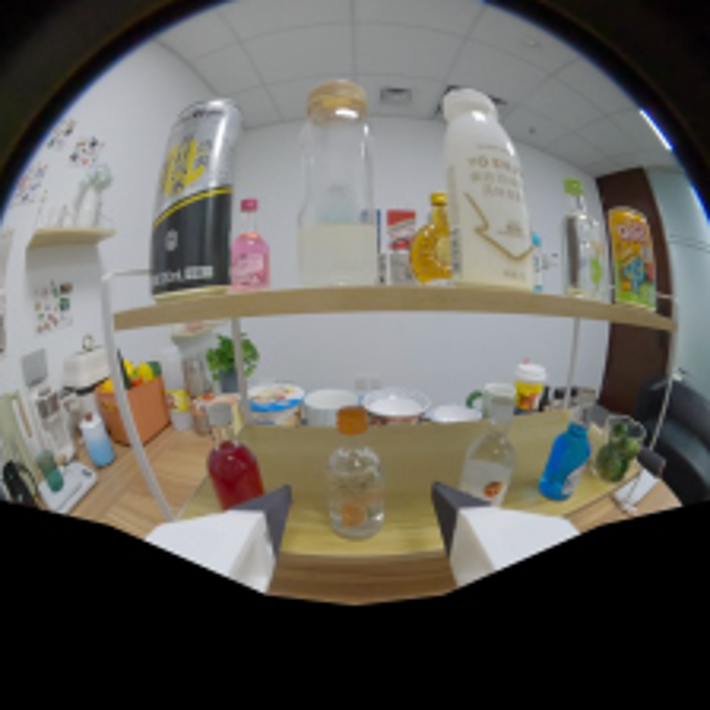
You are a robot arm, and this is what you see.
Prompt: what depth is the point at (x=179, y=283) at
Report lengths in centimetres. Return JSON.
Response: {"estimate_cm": 12.4}

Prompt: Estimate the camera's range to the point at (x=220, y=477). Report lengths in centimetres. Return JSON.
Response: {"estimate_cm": 16.0}

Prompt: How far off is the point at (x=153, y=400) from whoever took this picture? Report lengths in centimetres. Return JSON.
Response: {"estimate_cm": 55.3}

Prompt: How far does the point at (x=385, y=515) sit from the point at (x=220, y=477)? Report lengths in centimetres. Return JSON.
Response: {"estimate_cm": 12.7}

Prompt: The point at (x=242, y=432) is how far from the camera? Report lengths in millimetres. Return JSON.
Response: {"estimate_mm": 326}

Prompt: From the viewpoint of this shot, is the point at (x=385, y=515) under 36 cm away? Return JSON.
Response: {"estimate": true}

